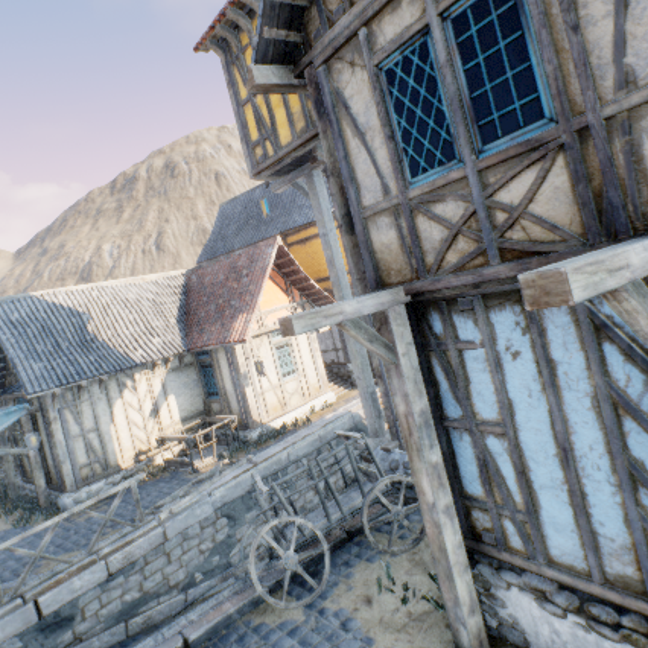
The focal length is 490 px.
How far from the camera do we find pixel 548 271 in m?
2.54

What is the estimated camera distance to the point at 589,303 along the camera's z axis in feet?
13.8

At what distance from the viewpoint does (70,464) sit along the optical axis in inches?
539

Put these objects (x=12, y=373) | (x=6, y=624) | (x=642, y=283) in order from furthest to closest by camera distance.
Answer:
1. (x=12, y=373)
2. (x=6, y=624)
3. (x=642, y=283)

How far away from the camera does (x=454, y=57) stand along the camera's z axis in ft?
14.2

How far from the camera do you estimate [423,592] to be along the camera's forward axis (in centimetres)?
696

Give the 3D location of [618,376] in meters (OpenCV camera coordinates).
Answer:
(2.34, 0.40, 4.17)

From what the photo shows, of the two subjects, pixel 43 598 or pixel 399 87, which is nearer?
pixel 399 87

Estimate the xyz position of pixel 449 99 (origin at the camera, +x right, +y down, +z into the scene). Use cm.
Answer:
(112, -205, 441)

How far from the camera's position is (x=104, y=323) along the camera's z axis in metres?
15.9

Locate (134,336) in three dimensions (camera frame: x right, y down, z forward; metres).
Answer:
(-6.43, 0.40, 15.98)

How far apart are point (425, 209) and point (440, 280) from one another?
739mm

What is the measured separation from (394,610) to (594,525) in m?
3.17

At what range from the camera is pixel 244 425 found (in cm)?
1609

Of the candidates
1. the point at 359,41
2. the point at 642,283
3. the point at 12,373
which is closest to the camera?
the point at 642,283

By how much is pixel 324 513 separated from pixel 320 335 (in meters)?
13.2

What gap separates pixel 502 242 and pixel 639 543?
8.88 feet

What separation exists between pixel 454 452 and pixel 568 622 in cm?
180

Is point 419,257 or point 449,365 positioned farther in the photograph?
point 449,365

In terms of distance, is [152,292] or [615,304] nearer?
[615,304]

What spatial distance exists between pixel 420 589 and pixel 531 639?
1746 millimetres

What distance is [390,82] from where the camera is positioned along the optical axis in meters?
4.93

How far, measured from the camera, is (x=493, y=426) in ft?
17.2
